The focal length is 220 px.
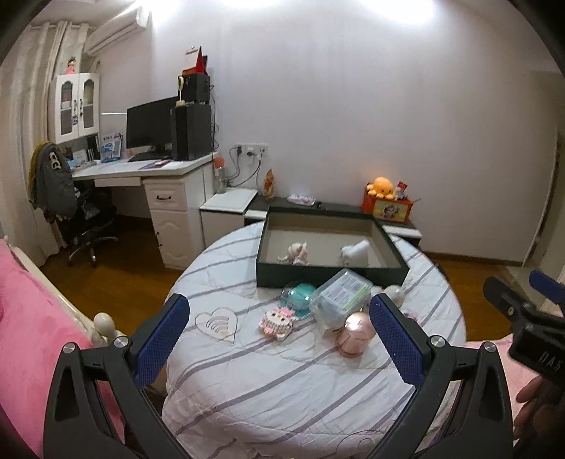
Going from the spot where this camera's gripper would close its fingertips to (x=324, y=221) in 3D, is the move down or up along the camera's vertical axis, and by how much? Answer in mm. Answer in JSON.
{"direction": "up", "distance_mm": 62}

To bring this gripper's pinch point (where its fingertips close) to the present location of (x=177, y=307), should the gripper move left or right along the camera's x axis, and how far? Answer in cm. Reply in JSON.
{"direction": "left", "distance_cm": 4.9}

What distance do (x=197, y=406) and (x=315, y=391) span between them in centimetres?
15.2

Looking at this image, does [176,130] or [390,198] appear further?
[390,198]

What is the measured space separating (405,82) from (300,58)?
2.548ft

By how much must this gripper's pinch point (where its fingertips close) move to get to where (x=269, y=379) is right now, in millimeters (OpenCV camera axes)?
(-9, 147, 94)

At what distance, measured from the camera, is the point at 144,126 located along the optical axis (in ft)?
4.354

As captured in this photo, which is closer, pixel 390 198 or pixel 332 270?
pixel 332 270

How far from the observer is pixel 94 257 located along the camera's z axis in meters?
1.321

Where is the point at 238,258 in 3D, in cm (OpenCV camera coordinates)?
(-8.1, 5.4, 44.3)

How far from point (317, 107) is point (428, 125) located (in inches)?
33.98

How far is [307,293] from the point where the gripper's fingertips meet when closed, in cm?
21.6

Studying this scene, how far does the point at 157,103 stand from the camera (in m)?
1.236

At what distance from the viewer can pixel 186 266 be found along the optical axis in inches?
56.18

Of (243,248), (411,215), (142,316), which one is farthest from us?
(411,215)

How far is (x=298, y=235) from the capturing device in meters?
0.540

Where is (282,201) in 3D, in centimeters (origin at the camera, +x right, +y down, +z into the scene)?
(3.8, -21.9, 154.4)

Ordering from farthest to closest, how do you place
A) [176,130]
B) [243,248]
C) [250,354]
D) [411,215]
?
1. [411,215]
2. [176,130]
3. [243,248]
4. [250,354]

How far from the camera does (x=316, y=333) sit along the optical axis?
0.292 metres

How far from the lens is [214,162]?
144.3cm

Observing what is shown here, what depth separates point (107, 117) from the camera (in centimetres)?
146.7

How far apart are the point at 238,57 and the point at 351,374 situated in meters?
1.757

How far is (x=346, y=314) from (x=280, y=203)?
1.287m

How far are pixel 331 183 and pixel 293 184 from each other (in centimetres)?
27.8

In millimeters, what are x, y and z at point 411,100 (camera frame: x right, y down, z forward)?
(970, -956, 1136)

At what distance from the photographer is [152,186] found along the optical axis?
1.133 metres

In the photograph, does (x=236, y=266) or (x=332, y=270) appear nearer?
(x=332, y=270)
